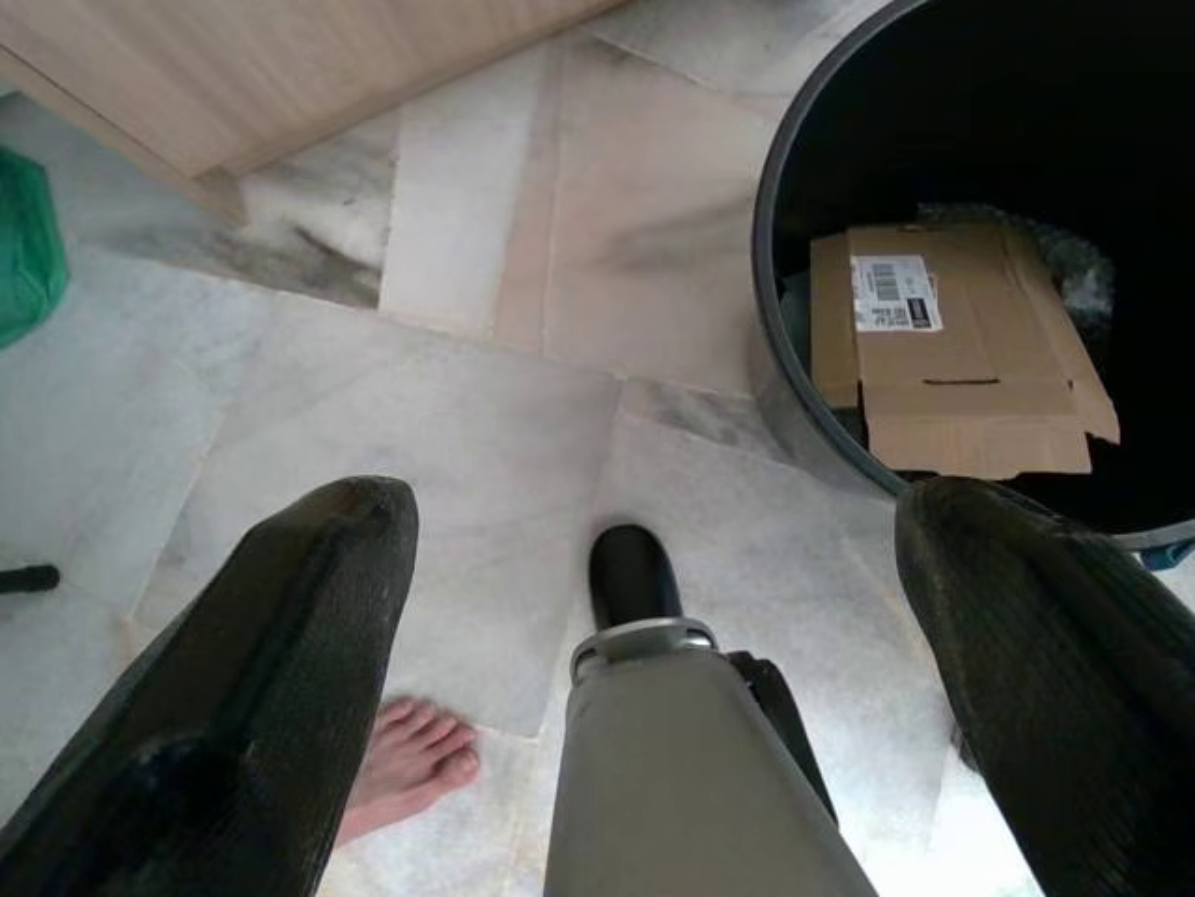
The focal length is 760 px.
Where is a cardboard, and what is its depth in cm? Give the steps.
Position in the image: (962, 346)
Edge pixels: (812, 358), (1084, 346)
Size in the image = √((1084 - 812)² + (358 - 346)²) = 272 px
True size ≈ 15.4 cm
Depth = focal length · true size / size in the image = 760 · 15.4 / 272 = 43.0 cm
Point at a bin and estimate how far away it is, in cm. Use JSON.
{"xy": [770, 283], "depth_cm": 36.5}
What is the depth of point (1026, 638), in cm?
7.4
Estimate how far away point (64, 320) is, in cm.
69.6
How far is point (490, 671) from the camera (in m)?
0.632
